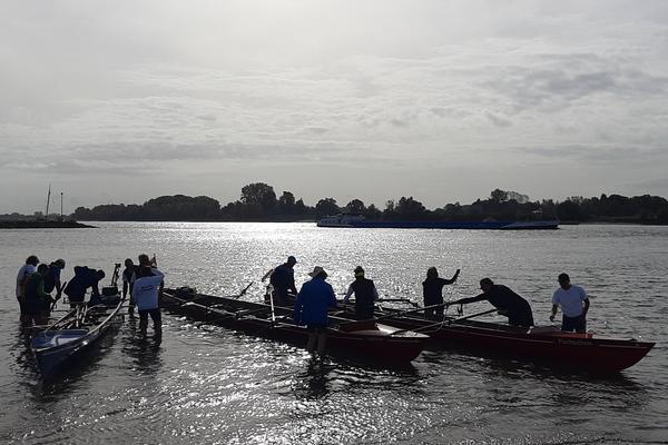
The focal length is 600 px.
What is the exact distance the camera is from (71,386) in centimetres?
1306

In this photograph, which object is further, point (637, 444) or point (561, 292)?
point (561, 292)

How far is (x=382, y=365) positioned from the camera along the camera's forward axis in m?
15.1

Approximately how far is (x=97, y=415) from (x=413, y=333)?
774cm

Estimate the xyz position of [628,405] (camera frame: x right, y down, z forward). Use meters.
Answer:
(5.95, 3.70, 12.17)

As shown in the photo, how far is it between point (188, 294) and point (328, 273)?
2440cm

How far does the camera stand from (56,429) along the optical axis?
10422 millimetres

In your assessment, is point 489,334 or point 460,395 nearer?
point 460,395

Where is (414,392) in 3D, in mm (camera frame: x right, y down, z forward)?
(1739, 3657, 12977)

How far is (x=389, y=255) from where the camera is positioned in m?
72.9

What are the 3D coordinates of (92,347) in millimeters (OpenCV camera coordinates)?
(-6558, 3408, 16391)

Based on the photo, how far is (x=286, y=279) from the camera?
20.4m

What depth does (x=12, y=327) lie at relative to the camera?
20.4 metres

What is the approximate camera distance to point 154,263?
1980 cm

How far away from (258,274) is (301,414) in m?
35.5

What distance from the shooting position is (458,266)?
55.6 m

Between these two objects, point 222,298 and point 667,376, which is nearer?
point 667,376

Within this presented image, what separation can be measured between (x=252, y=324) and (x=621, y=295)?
71.5 ft

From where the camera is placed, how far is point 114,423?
10.8 metres

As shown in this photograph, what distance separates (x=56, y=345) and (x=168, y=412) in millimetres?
3753

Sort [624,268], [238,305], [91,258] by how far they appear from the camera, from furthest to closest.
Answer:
[91,258]
[624,268]
[238,305]

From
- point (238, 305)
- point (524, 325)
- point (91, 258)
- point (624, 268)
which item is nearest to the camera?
point (524, 325)

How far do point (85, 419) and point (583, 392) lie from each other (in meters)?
10.1
